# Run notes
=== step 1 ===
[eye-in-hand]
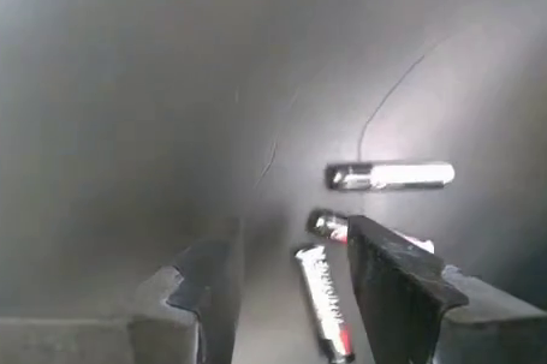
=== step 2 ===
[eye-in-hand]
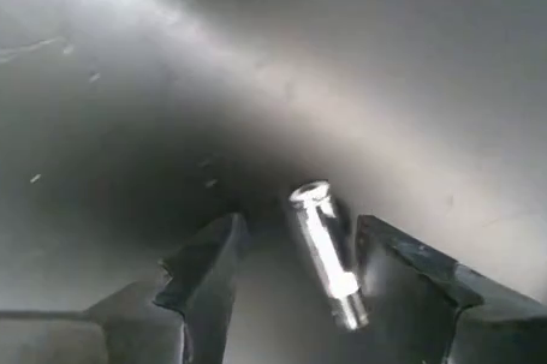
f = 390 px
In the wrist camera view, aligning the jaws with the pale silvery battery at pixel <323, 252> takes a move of 0.9 centimeters to the right and 0.4 centimeters down.
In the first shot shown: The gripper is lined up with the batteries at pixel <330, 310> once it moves 1.8 centimeters to the right and 4.4 centimeters down.
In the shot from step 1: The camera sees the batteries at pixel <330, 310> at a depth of 14.2 centimeters.
